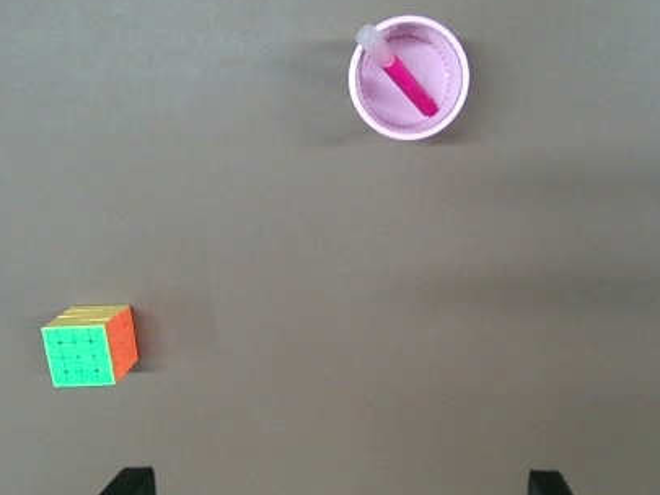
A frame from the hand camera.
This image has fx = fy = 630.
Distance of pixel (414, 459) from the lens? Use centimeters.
About 64.9 centimeters.

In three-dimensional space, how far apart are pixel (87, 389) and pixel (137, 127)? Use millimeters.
About 276 millimeters.

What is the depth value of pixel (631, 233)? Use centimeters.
About 57.3 centimeters.

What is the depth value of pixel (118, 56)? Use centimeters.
About 58.3 centimeters.

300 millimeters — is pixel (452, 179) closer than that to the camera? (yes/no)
No.

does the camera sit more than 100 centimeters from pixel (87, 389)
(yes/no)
No.

